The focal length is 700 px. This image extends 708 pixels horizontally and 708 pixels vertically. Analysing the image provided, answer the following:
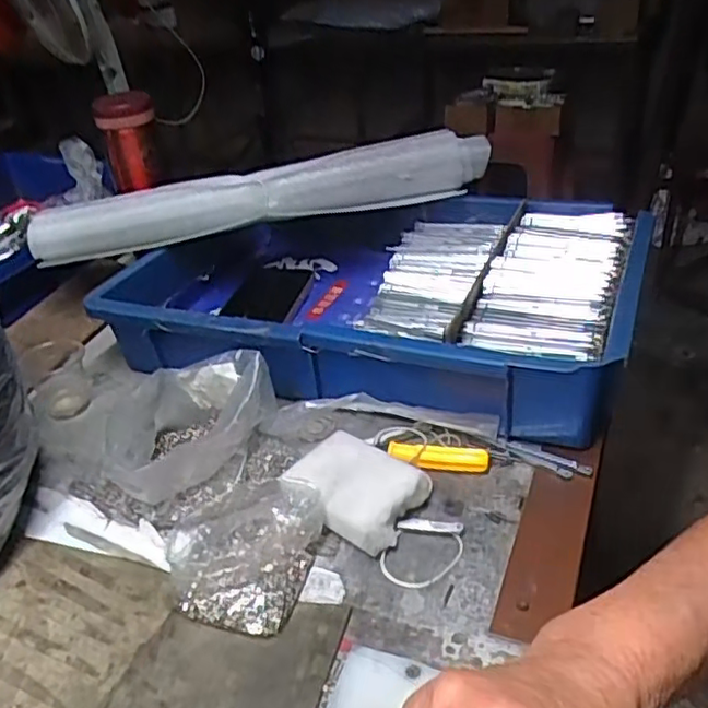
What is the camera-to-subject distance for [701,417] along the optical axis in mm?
1421

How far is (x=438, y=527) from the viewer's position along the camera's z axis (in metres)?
0.432

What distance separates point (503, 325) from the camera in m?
0.504

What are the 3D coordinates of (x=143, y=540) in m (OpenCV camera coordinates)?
(-0.135, 0.119, 0.447)

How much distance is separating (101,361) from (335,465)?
0.941 feet

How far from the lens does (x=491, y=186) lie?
5.584 feet

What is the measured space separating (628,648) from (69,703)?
278mm

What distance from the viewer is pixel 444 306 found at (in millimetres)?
613

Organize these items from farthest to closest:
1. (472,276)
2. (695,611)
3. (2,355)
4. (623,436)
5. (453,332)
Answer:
(623,436)
(472,276)
(453,332)
(2,355)
(695,611)

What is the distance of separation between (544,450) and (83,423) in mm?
355

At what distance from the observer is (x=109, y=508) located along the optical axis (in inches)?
18.32

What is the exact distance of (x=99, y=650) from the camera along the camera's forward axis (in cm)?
38.4

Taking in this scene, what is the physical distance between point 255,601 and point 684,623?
223mm

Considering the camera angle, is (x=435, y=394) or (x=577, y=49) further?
(x=577, y=49)

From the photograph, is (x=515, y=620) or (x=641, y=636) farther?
(x=515, y=620)

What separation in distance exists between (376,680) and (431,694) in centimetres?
12.5

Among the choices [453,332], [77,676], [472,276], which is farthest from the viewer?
[472,276]

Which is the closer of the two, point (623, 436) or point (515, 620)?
point (515, 620)

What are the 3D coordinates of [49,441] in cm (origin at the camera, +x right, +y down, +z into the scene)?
(-23.3, 6.7, 53.4)

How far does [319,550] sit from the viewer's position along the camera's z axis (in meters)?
0.434

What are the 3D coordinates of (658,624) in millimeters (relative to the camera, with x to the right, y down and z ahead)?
(115, 102, 263)

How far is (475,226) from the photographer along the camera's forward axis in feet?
2.208

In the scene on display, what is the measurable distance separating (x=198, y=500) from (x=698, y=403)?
50.65 inches
